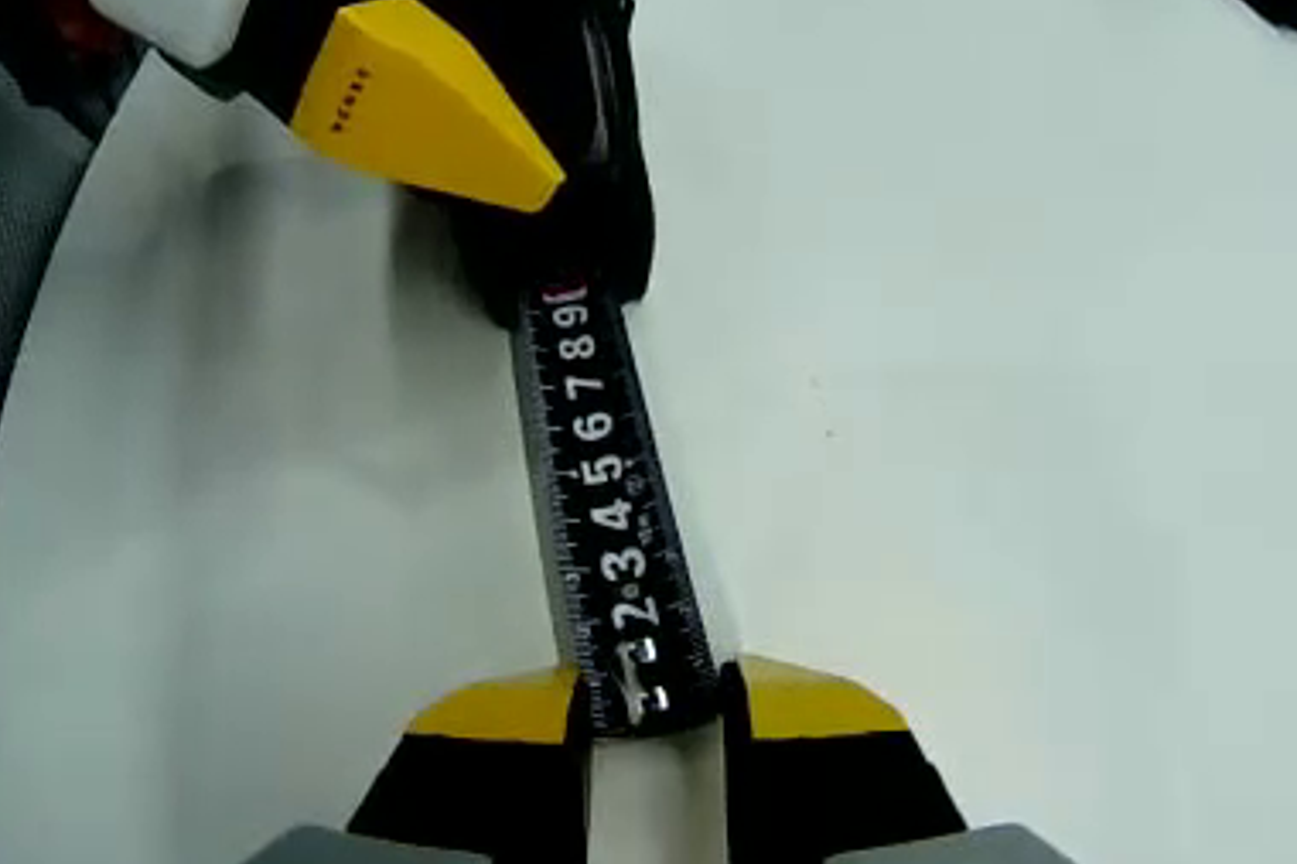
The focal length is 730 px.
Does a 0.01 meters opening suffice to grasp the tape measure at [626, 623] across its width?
no

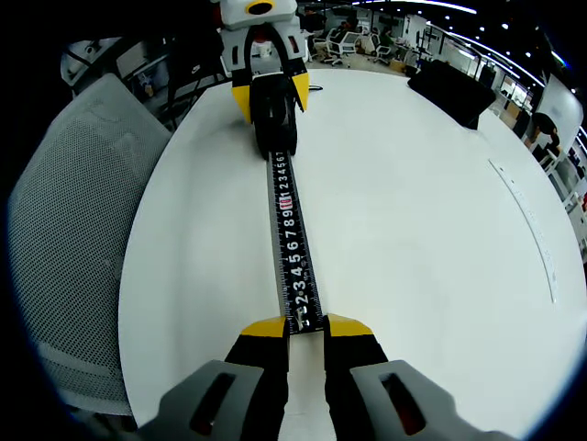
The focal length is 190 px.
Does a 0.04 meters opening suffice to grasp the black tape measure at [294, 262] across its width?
yes

